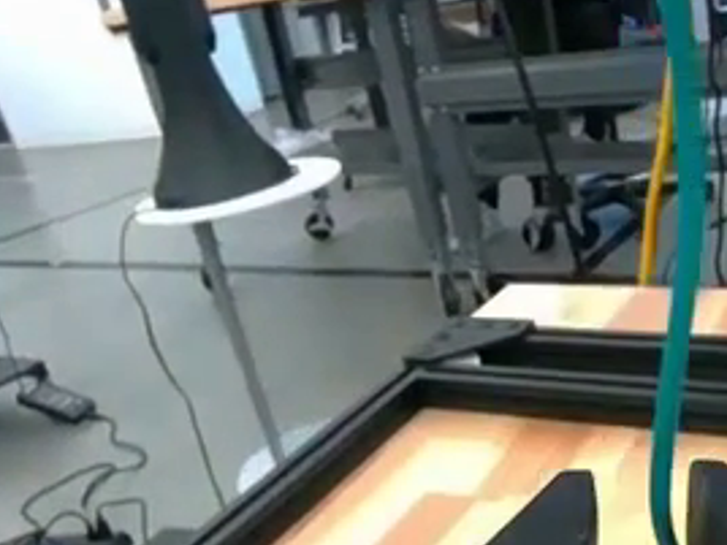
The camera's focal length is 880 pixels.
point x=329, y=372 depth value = 2.43 m
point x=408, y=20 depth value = 2.35 m
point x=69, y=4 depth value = 5.61 m
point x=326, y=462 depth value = 0.46 m
